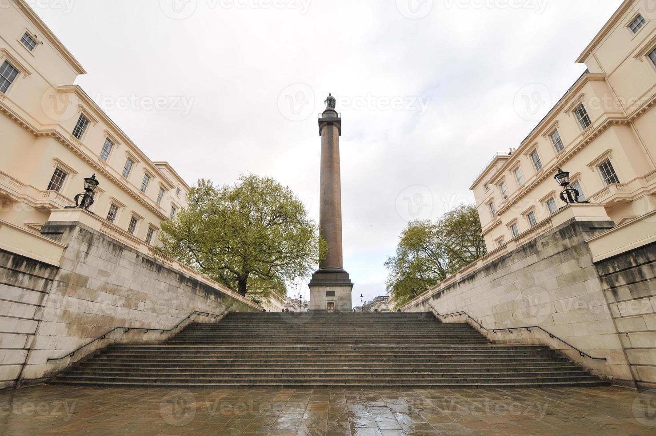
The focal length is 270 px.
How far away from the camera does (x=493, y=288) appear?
13961 millimetres

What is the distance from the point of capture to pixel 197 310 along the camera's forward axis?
17.1 m

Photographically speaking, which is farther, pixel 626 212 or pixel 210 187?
pixel 210 187

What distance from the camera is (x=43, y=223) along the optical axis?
695 inches

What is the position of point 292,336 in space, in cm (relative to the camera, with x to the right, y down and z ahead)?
(-185, 610, 1404)

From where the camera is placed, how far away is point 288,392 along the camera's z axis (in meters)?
7.61

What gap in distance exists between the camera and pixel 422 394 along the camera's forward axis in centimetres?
729

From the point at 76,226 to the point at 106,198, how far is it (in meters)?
16.1

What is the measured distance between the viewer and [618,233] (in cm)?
819

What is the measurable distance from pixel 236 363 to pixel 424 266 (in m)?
28.5

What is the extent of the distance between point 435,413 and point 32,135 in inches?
1058

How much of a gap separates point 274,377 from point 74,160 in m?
22.2

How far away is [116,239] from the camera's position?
11.6 m

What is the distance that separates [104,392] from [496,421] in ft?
32.0

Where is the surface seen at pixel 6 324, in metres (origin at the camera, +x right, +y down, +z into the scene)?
(-8.97, 2.97, 7.59)

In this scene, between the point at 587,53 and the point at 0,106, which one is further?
the point at 587,53

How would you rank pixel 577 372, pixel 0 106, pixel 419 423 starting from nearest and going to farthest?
pixel 419 423 < pixel 577 372 < pixel 0 106

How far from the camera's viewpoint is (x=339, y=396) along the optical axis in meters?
7.06

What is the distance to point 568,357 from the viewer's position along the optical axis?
9648mm

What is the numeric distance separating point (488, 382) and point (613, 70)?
910 inches

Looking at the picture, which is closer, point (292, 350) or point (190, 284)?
point (292, 350)

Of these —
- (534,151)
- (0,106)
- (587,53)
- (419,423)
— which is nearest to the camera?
(419,423)

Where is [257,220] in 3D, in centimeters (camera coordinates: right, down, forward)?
(-649, 26, 2484)
